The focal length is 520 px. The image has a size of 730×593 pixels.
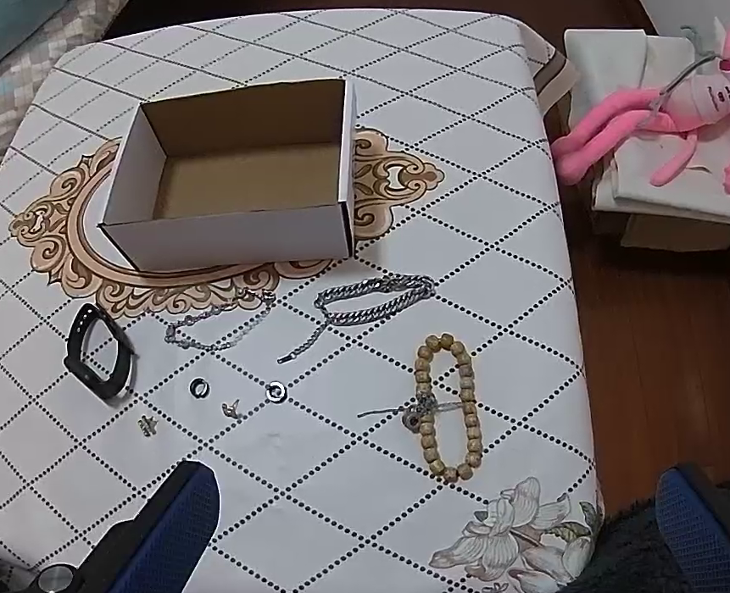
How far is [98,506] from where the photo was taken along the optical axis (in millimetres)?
313

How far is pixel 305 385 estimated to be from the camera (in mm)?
343

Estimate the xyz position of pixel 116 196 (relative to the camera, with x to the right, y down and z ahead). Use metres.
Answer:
(-0.182, -0.072, 0.345)

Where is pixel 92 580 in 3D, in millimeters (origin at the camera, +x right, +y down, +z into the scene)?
(-46, 45, 68)

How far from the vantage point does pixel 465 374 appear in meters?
0.34

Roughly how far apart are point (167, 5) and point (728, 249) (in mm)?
1526

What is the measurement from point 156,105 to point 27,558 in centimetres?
36.1

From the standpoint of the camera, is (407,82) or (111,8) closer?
(407,82)

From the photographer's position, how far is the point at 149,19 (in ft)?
4.04

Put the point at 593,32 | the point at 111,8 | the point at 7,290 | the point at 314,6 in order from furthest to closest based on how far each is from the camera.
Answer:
the point at 314,6 → the point at 593,32 → the point at 111,8 → the point at 7,290

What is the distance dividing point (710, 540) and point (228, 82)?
51.2cm

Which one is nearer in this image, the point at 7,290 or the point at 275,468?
the point at 275,468

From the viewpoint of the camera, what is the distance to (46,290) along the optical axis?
387 mm

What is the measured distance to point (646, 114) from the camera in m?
0.71

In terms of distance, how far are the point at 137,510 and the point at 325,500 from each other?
0.436ft

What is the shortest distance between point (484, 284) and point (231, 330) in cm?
18.3

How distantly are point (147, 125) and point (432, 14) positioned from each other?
1.034 feet

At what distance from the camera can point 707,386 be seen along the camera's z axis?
0.73 m

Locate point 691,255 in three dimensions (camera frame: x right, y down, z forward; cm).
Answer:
(60.0, -8.2, 83.2)

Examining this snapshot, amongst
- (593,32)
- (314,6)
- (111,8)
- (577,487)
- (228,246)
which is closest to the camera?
(577,487)

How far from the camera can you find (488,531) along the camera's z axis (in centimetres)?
29.4

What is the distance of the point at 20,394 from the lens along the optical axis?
13.76 inches

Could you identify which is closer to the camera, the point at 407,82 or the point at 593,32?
the point at 407,82
